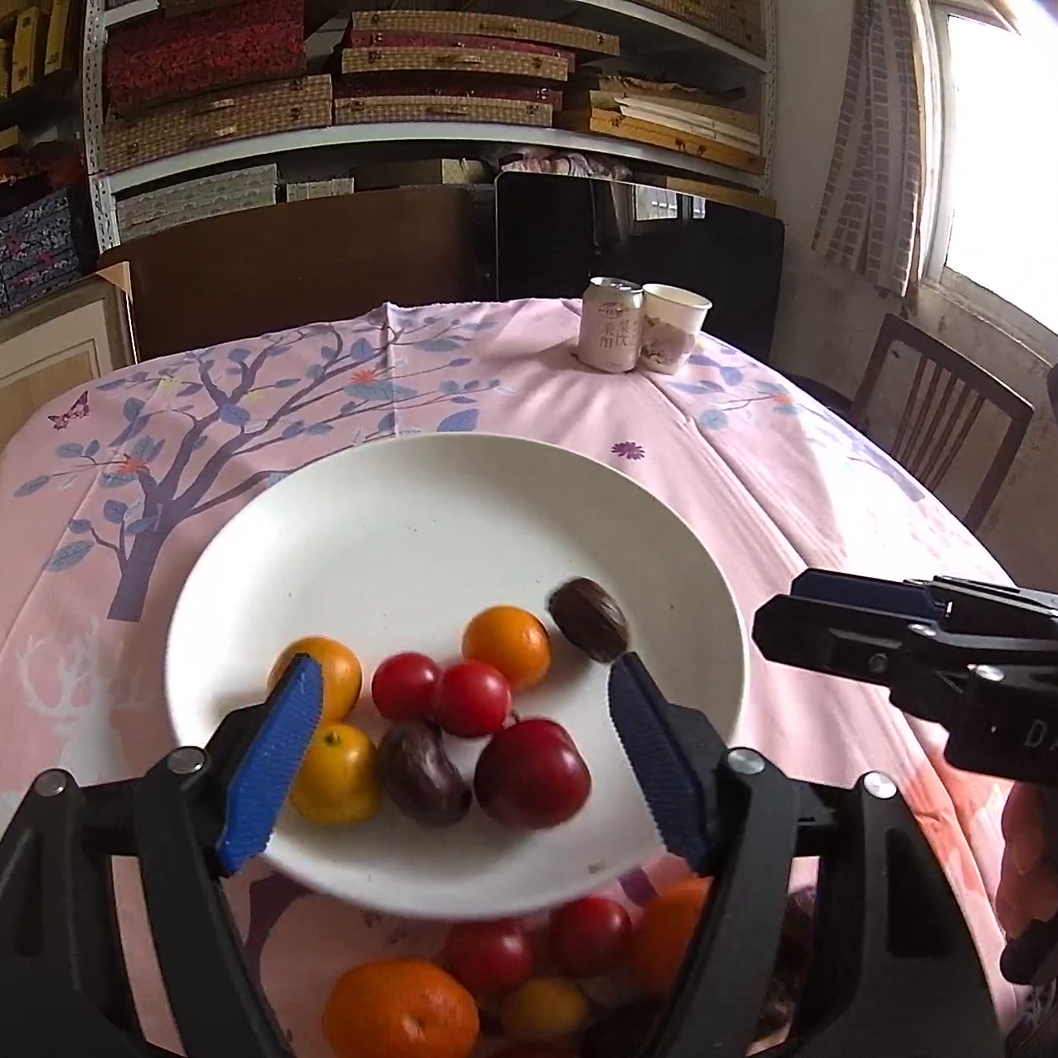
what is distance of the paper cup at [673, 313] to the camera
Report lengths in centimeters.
Roughly 43.8 cm from the viewpoint.
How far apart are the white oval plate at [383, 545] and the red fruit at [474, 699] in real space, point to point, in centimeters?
Somewhere around 12.8 cm.
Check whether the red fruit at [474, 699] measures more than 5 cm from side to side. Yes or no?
No
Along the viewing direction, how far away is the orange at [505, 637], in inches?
Its depth is about 7.5 in.
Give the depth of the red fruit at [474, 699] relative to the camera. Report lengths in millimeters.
Somewhere near 166 mm.
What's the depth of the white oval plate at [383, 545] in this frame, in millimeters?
The depth is 274 mm.
